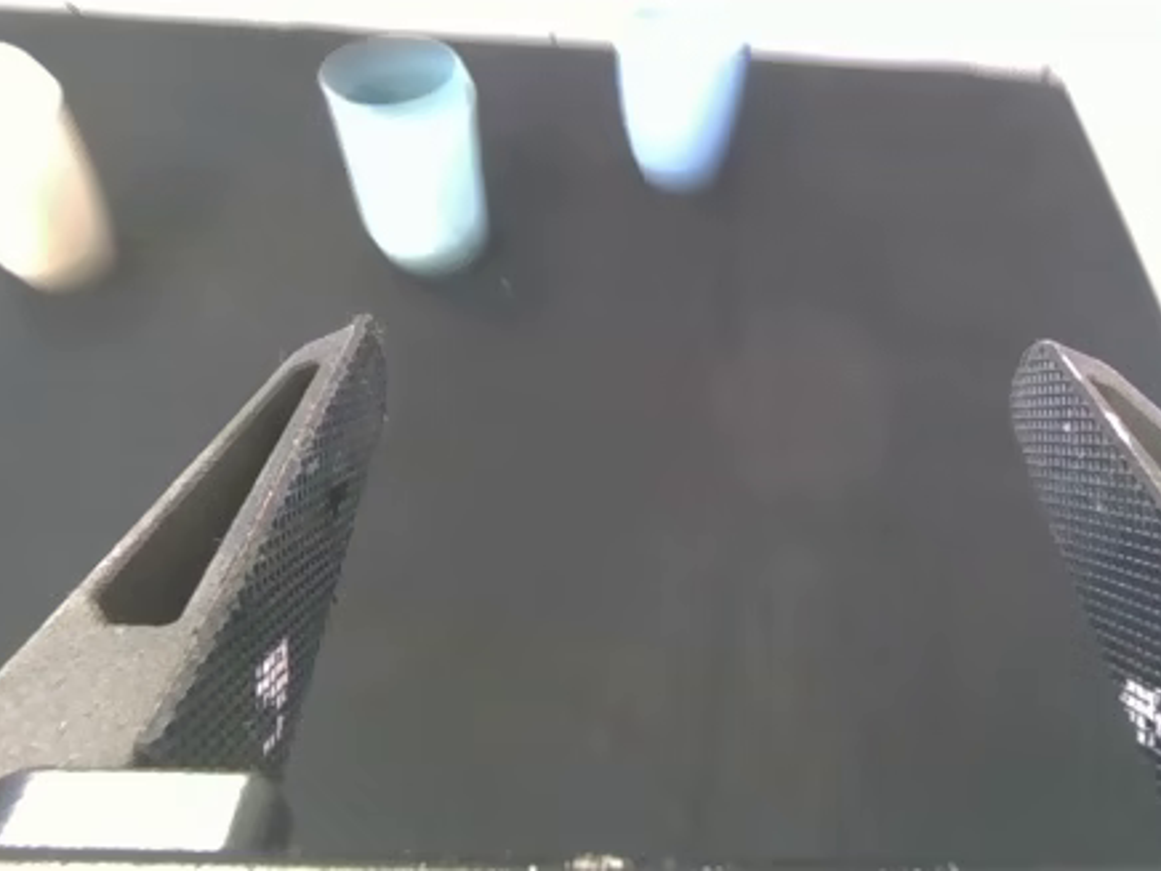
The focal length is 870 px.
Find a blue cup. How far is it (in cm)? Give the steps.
Position in the image: (683, 59)
Opposite edges: (659, 186), (688, 13)
Size in the image = √((688 - 659)² + (186 - 13)²) = 175 px
Actual size ≈ 10.5 cm
Depth = focal length · actual size / size in the image = 870 · 10.5 / 175 = 52.2 cm
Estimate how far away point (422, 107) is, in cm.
42.4
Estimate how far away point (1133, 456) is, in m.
0.098
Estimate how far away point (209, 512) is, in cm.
9.3
